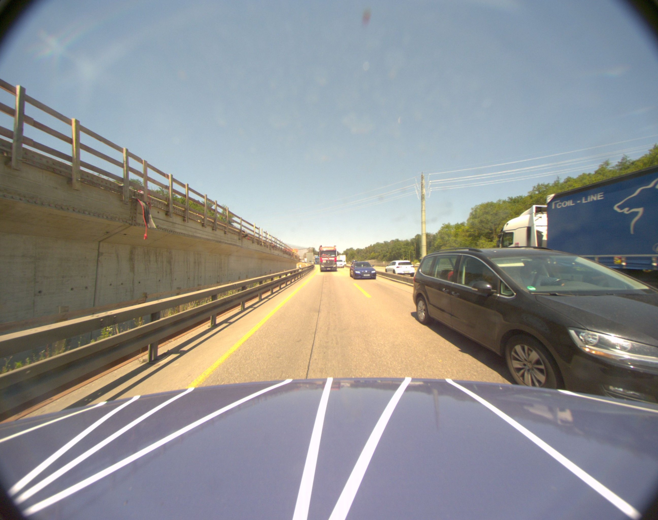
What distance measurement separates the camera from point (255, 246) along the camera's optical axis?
2091cm

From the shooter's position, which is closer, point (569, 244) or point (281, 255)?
point (569, 244)

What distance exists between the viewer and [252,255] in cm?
2191

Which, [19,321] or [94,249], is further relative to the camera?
[94,249]

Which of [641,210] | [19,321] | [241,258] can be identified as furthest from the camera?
[241,258]

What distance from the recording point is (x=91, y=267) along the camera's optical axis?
7290 mm

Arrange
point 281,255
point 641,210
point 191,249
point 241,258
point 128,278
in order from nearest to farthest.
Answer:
point 641,210, point 128,278, point 191,249, point 241,258, point 281,255

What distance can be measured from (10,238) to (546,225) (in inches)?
667

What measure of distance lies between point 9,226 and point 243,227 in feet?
41.4

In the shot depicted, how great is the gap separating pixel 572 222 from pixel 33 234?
17283 mm

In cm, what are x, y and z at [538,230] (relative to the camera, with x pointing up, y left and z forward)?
(138, -892, 990)

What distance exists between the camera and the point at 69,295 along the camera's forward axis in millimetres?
6681

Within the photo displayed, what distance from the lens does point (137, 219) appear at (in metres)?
7.76

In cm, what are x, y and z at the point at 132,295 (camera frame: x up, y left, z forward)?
(-127, 759, 887)

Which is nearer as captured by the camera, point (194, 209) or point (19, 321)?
point (19, 321)

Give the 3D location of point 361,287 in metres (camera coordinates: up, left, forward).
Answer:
(-1.52, -1.86, 13.93)

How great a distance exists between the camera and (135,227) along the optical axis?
25.4 ft

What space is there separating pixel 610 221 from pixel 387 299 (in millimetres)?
7446

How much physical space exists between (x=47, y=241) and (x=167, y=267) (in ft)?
15.9

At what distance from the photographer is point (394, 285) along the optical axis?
577 inches

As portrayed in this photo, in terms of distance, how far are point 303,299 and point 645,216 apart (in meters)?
11.1

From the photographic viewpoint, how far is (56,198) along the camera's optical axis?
5448 millimetres

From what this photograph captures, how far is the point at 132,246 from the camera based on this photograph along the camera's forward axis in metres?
8.60
